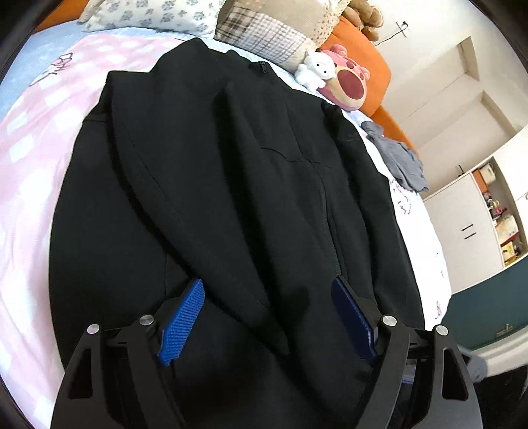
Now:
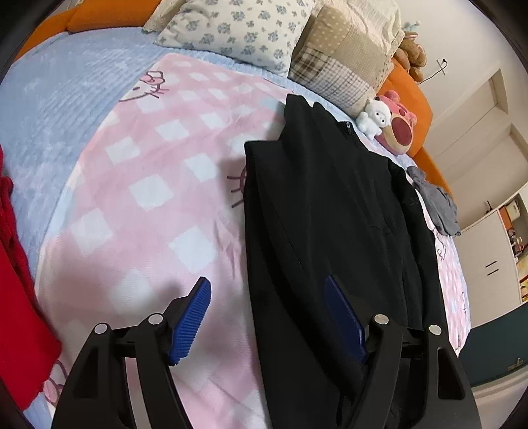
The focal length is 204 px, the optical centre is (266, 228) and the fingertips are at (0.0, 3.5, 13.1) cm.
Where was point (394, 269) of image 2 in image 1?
[306, 200]
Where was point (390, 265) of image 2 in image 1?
[298, 193]
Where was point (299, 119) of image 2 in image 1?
[183, 54]
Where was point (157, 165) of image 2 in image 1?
[33, 126]
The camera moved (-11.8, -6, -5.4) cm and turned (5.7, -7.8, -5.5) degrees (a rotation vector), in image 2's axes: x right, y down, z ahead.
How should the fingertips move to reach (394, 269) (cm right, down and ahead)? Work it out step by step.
Match in image 1: (306, 200)
Lens distortion: too large to triangulate
Depth ≈ 24.9 cm
Right of the camera ≈ 18.5 cm
Down from the camera ≈ 6.0 cm
Offset = (right, down, depth) − fingertips = (18.5, 6.0, 24.9) − (0.0, 3.5, 13.1) = (18.5, 2.5, 11.8) cm
If I closed now, would that point be between the fingertips? no
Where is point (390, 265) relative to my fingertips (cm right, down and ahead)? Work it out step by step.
Match in image 1: (298, 193)
Lens distortion: too large to triangulate
Depth ≈ 24.9 cm
Right of the camera ≈ 17.7 cm
Down from the camera ≈ 5.3 cm
Offset = (right, down, depth) − fingertips = (17.7, 5.3, 24.9) − (0.0, 3.5, 13.1) = (17.7, 1.8, 11.8) cm
If I closed now, would that point be between the fingertips? no
